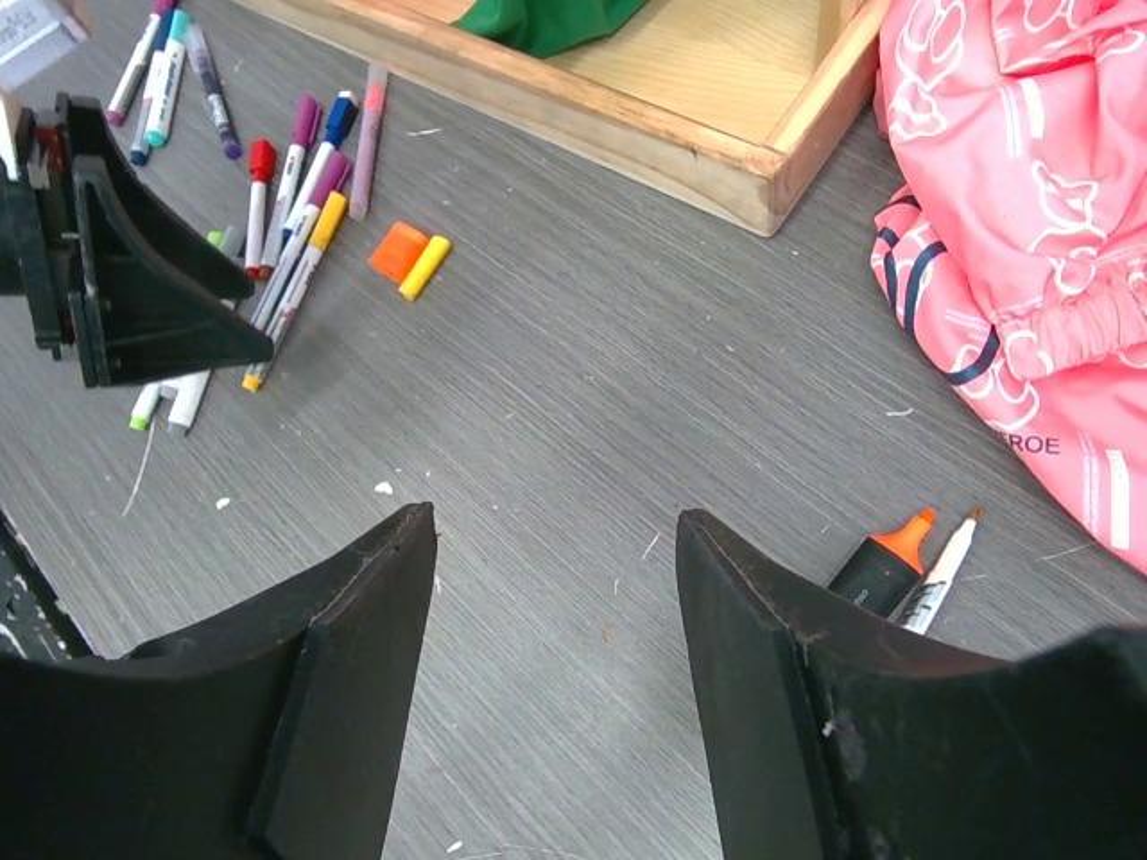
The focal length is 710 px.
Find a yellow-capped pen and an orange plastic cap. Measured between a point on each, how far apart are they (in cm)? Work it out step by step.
Yellow-capped pen: at (332, 214), depth: about 45.2 cm
Orange plastic cap: at (396, 255), depth: about 42.6 cm
Offset across the image: about 5.9 cm
Depth offset = 45.2 - 42.6 = 2.6 cm
Total distance = sqrt(offset across the image^2 + depth offset^2) = sqrt(5.9^2 + 2.6^2) = 6.4 cm
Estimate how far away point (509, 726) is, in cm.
34.2
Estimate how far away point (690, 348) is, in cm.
37.5
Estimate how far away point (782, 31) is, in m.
0.412
